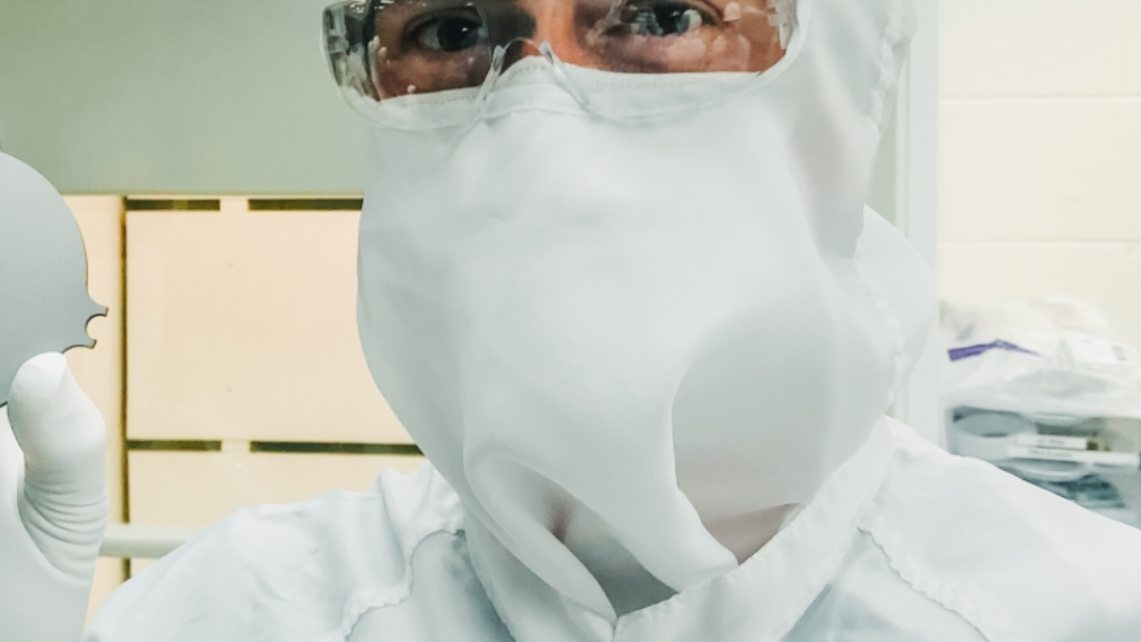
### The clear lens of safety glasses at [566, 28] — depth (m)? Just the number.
0.457

